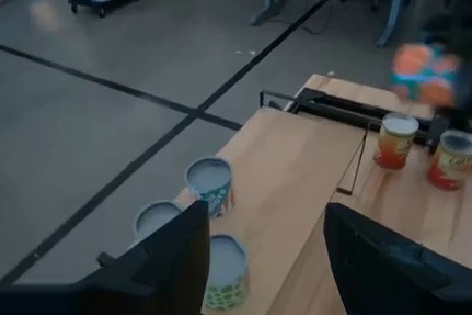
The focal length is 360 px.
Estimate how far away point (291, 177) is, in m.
0.540
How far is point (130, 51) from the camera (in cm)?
323.0
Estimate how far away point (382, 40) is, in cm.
308.7
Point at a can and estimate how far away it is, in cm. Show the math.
Location: (460, 144)
Edges: (443, 188), (465, 131)
Size in pixels = sqrt((465 - 443)^2 + (188 - 131)^2) = 61 px
Actual size: about 11.5 cm
Depth = focal length * actual size / size in pixels = 360 * 11.5 / 61 = 67.9 cm
